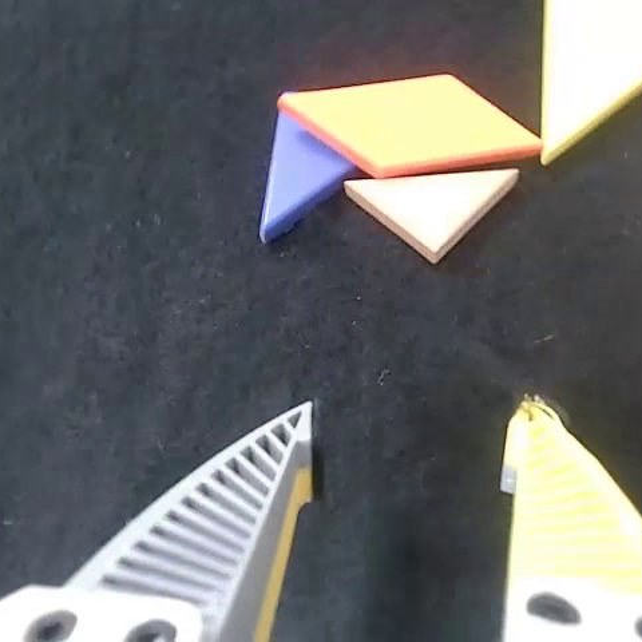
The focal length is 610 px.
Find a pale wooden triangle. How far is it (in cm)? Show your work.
Position in the image: (432, 206)
Endpoints: (431, 175), (438, 261)
Size in pixels = sqrt((438 - 431)**2 + (261 - 175)**2) = 86 px
Actual size ~ 2.4 cm
Depth = focal length * actual size / size in pixels = 610 * 2.4 / 86 = 17.0 cm
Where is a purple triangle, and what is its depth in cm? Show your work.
Position in the image: (300, 181)
Endpoints: (261, 218), (319, 140)
Size in pixels = sqrt((319 - 261)**2 + (218 - 140)**2) = 97 px
Actual size ~ 2.8 cm
Depth = focal length * actual size / size in pixels = 610 * 2.8 / 97 = 17.6 cm
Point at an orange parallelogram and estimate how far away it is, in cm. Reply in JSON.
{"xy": [409, 123], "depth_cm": 16.8}
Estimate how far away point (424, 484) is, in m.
0.15
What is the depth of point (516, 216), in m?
0.17
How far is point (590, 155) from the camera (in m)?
0.17
